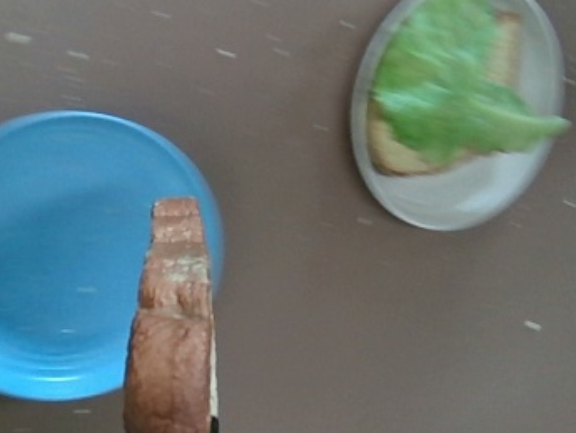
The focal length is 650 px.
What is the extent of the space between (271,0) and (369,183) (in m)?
0.156

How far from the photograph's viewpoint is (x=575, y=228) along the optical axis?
653 mm

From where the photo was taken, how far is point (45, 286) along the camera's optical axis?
16.69 inches

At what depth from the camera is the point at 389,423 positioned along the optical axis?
2.017 feet

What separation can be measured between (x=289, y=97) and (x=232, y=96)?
0.046 metres

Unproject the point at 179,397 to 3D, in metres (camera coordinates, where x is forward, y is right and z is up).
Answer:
(0.122, -0.021, -0.034)

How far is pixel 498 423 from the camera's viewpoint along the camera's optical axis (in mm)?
683

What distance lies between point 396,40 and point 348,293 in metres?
0.207

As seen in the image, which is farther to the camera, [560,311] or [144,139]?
[560,311]

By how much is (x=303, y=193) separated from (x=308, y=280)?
7.3 cm

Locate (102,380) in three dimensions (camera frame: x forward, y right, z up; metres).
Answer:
(0.445, -0.131, -0.115)

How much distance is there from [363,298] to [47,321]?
0.856ft

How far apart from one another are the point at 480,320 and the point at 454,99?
0.779 ft

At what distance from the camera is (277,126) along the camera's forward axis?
47.8 centimetres

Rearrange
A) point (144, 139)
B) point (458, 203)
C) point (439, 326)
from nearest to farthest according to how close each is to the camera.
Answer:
point (144, 139), point (458, 203), point (439, 326)

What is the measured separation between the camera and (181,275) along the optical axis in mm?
139

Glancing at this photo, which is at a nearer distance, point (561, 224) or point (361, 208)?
point (361, 208)

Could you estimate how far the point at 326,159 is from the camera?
505 millimetres

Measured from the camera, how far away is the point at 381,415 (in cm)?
60.7

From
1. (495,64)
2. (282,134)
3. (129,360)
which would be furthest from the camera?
(495,64)

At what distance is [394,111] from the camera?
1.575 ft

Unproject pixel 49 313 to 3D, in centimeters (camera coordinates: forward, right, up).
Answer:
(43.1, -16.4, -6.7)

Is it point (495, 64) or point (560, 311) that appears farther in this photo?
point (560, 311)
